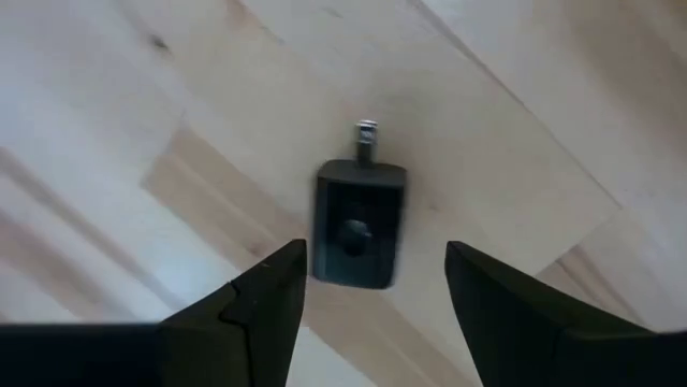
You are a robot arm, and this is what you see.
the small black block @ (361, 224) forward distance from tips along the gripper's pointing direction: 1.3 centimeters
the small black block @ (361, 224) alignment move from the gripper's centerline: left by 0.5 centimeters and up by 0.4 centimeters
